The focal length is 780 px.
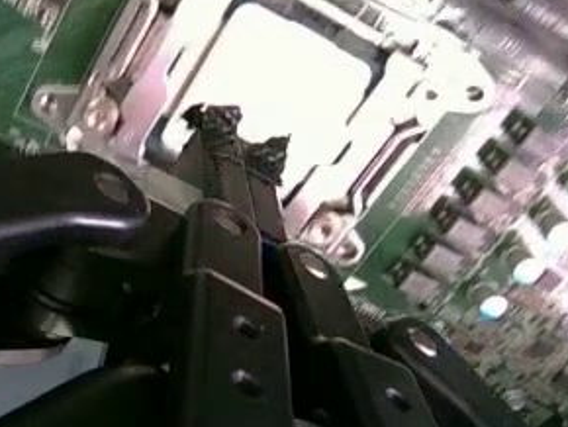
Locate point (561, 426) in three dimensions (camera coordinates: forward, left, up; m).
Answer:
(0.268, -0.089, -0.070)

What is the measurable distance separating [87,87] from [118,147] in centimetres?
1.8

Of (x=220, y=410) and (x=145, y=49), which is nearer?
(x=220, y=410)

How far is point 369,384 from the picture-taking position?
9.4 centimetres

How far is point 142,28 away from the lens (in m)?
0.18

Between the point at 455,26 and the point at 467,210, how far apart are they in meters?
0.05

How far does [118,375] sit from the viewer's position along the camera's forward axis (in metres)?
0.08

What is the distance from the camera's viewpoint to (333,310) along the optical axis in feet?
0.38

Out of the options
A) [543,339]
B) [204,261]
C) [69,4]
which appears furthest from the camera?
[543,339]

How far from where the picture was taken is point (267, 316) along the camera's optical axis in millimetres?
98

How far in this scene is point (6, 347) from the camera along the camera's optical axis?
0.10m

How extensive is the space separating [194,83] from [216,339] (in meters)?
0.11

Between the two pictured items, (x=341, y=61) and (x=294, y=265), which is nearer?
(x=294, y=265)

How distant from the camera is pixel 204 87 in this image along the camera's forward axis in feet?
0.63

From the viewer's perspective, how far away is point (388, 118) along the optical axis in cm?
20.4

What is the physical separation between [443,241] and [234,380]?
152mm

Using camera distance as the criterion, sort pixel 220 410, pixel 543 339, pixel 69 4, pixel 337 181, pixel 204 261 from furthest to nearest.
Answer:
pixel 543 339
pixel 337 181
pixel 69 4
pixel 204 261
pixel 220 410

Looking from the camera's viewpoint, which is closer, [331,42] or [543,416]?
[331,42]

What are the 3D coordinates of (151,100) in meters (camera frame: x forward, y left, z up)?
(0.192, 0.033, 0.028)

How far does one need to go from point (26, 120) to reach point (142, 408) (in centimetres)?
13.6

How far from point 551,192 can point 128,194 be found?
0.491 ft

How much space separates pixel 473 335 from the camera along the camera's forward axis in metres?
0.25

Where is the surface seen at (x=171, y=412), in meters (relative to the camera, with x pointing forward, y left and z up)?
(0.077, 0.011, -0.020)
